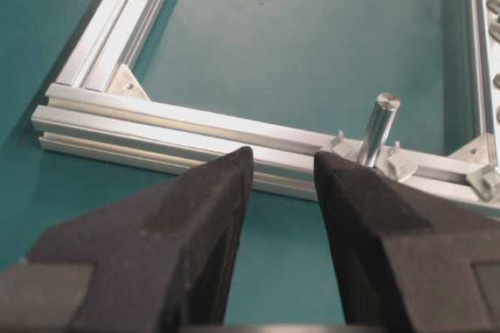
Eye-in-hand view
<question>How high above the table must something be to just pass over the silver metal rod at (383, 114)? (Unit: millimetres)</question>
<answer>around 76 mm</answer>
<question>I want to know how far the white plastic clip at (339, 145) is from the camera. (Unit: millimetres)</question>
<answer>around 331 mm</answer>
